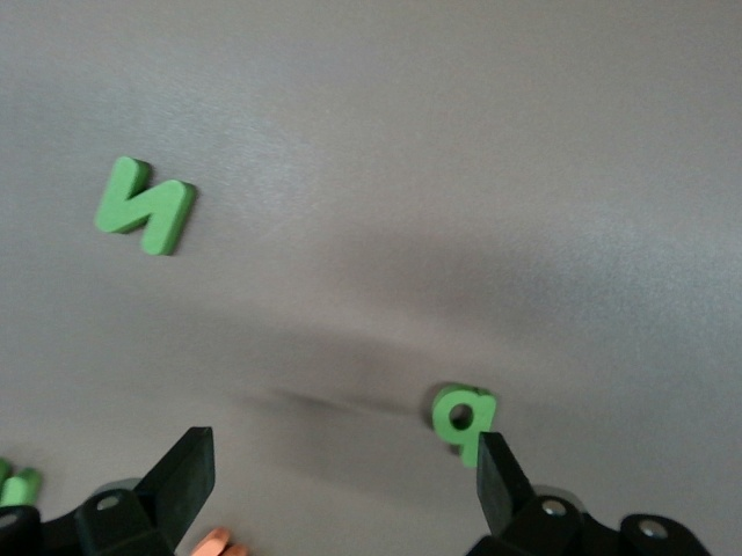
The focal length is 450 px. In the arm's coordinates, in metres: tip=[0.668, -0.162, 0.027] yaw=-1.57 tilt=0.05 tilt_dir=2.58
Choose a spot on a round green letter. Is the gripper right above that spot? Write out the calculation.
Round green letter: pixel (463, 415)
Where the gripper would land: (352, 418)
Error right in the image ≈ 0.047 m
Error up in the image ≈ 0.002 m
Image right, in the arm's axes = (cos(yaw), sin(yaw)) = (cos(-1.57), sin(-1.57)) = (0.001, -1.000)
Image up, in the arm's axes = (-sin(yaw), cos(yaw)) = (1.000, 0.001)
Move = error right × image right + error up × image up = 0.047 × (0.001, -1.000) + 0.002 × (1.000, 0.001) = (0.002, -0.047) m
Target = tip + move = (0.668, -0.162) + (0.002, -0.047) = (0.670, -0.209) m
Length of the move = √(0.002² + (-0.047)²) = 0.047 m
Lined up (within 0.02 m)? 0.047 ≥ 0.02, so no
